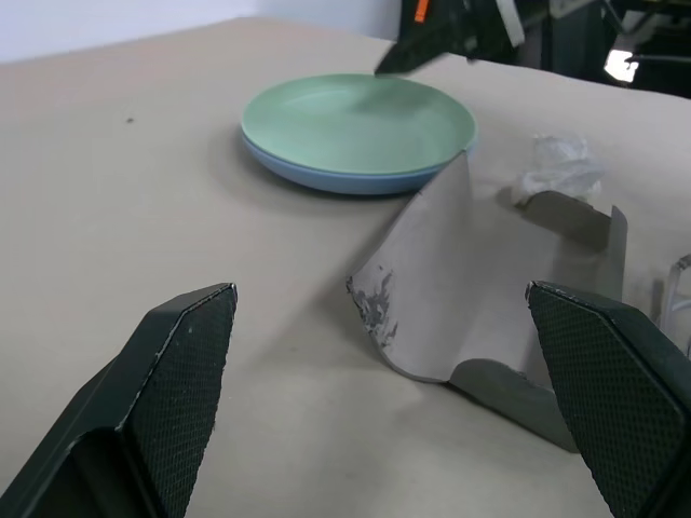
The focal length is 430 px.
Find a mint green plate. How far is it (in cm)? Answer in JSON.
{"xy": [341, 123], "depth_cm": 38.4}
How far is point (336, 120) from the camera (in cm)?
38.7
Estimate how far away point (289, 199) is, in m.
0.288
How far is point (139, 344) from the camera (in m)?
0.068
